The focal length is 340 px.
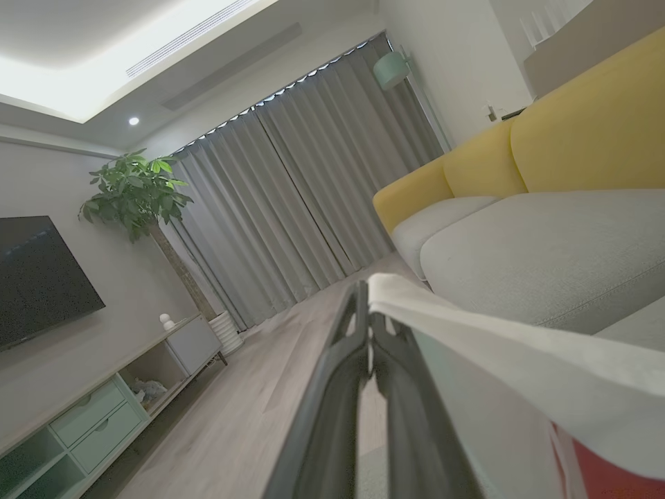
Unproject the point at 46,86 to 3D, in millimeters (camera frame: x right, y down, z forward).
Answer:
(-2092, -1189, 2638)

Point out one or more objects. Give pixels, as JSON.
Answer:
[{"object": "white cloth", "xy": [549, 347]}]

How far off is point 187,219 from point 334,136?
182.9 cm

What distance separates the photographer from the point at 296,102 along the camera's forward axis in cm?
361.7

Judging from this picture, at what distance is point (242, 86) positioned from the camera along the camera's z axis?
3.606 metres

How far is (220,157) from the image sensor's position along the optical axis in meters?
3.747

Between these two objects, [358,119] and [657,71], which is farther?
[358,119]

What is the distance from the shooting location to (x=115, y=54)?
9.027 ft

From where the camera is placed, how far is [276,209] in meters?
3.760

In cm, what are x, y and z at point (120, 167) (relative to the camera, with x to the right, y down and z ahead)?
(-174.3, -67.7, 297.8)

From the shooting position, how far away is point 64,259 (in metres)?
2.322

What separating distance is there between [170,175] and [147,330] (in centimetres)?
139.5

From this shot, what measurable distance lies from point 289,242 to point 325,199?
604 mm

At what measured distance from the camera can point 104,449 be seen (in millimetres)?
1627

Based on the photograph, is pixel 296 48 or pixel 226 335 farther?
pixel 296 48

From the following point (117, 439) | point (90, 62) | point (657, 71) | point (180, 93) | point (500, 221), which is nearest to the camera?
point (657, 71)

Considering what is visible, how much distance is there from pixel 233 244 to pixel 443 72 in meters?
2.660

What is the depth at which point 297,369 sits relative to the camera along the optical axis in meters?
1.895
